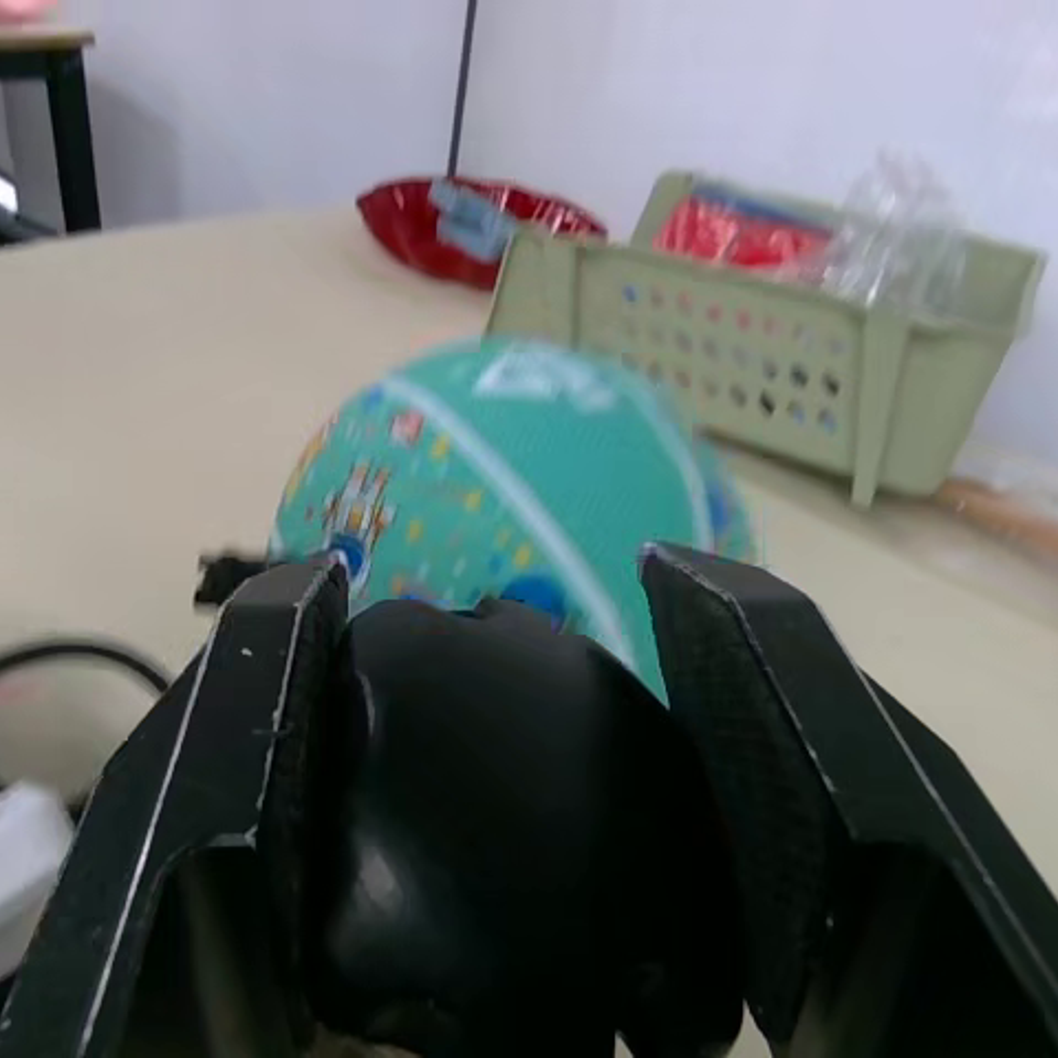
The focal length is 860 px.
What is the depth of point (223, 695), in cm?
6.6
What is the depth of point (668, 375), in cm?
53.1
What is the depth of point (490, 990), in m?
0.061
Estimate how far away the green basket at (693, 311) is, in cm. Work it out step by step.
Real size ~ 28.9 cm
Endpoints: (503, 262), (985, 388)
Size in pixels = sqrt((985 - 503)**2 + (388 - 262)**2) = 498 px
Depth = focal length * real size / size in pixels = 860 * 28.9 / 498 = 49.9 cm
